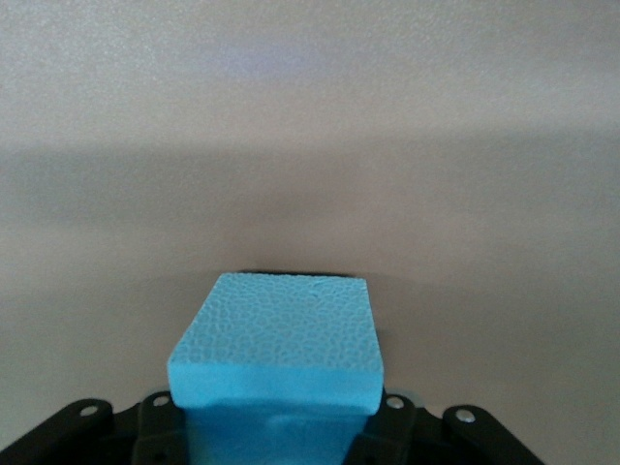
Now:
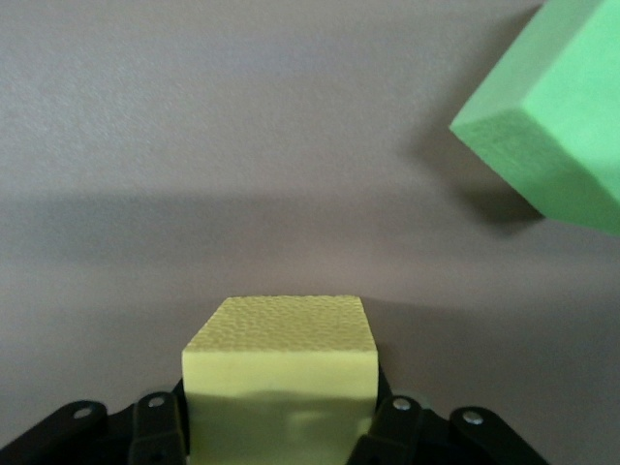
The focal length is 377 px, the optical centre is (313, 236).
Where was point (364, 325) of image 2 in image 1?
moved
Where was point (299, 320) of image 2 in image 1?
moved
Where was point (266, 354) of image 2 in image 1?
moved
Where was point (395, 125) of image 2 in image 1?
out of view
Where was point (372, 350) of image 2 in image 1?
moved
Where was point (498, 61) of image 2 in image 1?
out of view
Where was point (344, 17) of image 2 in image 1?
out of view
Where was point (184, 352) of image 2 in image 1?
moved
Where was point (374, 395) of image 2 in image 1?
moved
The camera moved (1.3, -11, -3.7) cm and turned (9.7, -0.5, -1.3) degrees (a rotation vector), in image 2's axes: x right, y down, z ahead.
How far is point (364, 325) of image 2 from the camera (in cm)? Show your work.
Match in image 1: it moved, so can't triangulate
Estimated depth ≈ 12.8 cm
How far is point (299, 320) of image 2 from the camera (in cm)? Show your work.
Match in image 1: it moved, so can't triangulate
Estimated depth ≈ 13.2 cm
